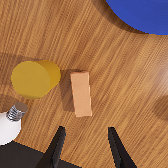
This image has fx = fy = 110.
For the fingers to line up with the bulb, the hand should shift 13 centimetres left.
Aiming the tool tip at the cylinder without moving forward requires 7 centimetres left and 5 centimetres up.
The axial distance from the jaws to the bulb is 7 centimetres.
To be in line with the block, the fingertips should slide 1 centimetre left.
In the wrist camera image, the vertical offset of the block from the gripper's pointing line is 1 centimetre up.
